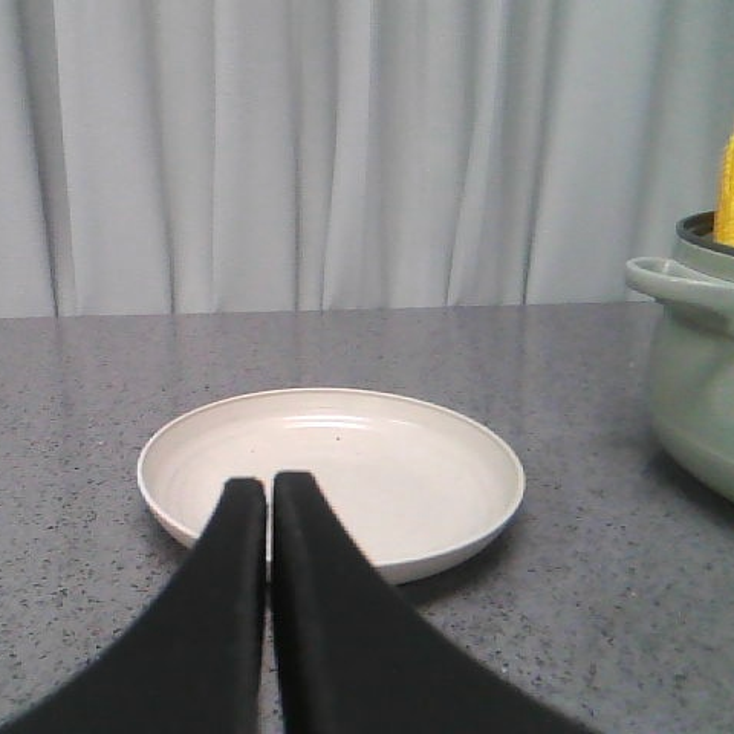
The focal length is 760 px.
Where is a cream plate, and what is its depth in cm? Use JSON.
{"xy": [405, 474], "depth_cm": 42.4}
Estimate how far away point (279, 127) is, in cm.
73.9
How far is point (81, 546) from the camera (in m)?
0.375
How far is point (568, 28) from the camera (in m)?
0.732
